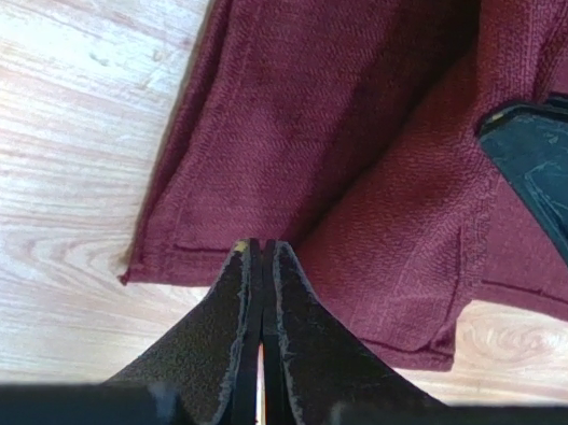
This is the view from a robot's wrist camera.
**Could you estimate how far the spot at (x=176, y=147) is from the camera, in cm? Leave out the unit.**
20.6

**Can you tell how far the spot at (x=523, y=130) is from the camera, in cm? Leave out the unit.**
14.6

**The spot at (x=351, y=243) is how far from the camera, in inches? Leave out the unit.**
8.8

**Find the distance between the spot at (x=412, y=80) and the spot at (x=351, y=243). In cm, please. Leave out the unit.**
5.5

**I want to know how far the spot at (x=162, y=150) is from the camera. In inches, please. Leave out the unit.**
8.1

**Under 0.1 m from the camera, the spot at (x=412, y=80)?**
no

